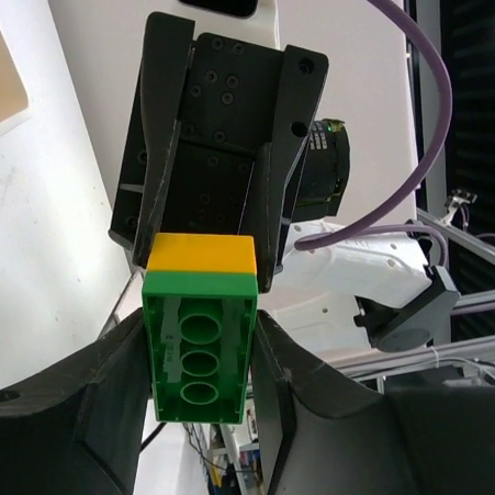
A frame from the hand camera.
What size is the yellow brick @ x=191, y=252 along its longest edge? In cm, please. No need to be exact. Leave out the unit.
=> 3
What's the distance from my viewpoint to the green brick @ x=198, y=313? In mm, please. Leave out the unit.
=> 124
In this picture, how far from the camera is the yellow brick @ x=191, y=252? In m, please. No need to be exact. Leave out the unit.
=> 0.13
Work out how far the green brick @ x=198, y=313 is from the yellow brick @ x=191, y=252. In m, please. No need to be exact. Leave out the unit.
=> 0.02
